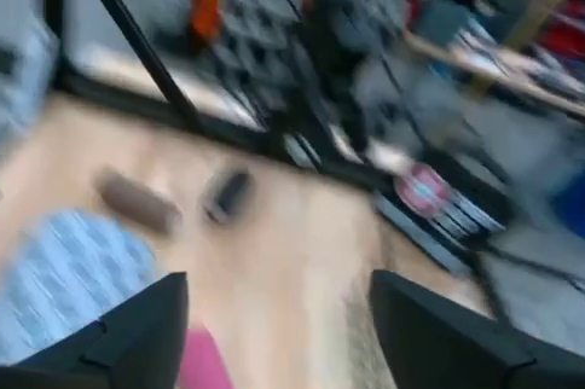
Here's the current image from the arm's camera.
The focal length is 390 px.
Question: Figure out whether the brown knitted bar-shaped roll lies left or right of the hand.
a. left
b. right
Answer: a.

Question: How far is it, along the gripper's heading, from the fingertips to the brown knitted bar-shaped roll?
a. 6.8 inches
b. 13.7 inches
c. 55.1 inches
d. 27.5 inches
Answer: b.

